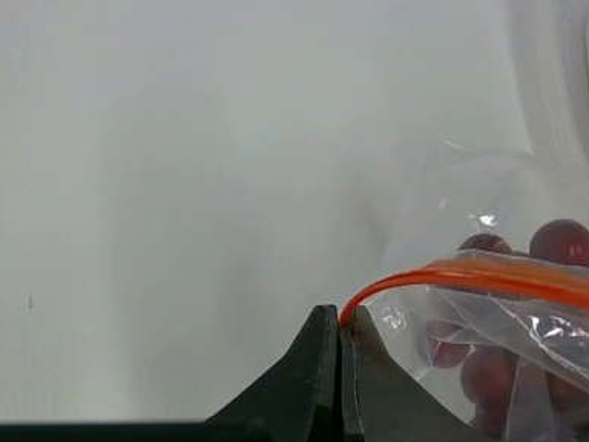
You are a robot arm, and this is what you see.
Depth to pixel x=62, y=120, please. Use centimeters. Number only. 33.8
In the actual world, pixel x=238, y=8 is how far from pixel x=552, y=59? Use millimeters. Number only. 221
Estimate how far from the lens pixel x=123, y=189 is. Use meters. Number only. 0.334
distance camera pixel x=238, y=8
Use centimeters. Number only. 37.8
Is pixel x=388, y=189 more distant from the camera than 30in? No.
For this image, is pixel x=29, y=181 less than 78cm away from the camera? Yes.
